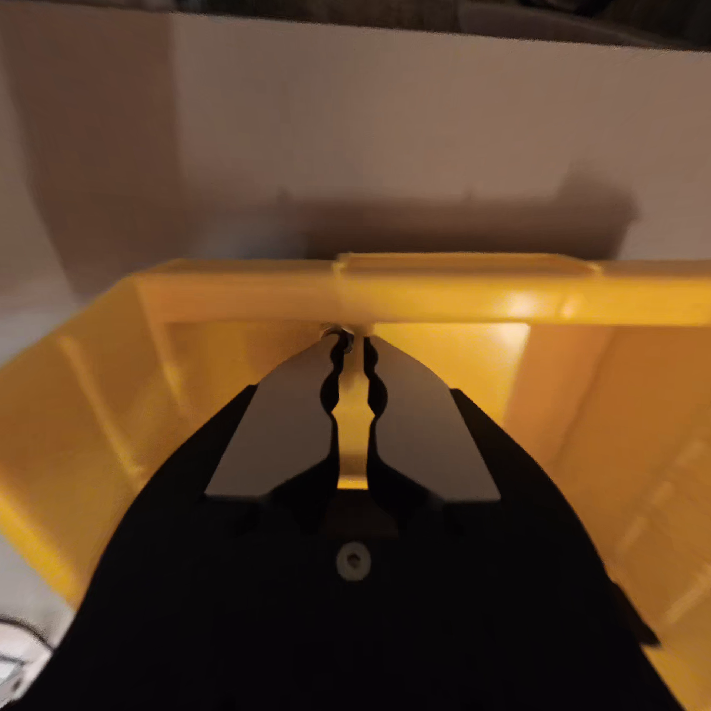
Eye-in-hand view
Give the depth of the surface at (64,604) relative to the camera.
It's roughly 30.4 centimetres from the lens.
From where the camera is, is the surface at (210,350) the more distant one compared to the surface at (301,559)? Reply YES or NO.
YES
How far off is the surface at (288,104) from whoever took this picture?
11.0 centimetres, roughly.
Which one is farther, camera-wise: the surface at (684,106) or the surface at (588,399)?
My answer is the surface at (588,399).
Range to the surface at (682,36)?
Depth: 61.0 centimetres.
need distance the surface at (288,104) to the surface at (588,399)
approx 19.7 centimetres
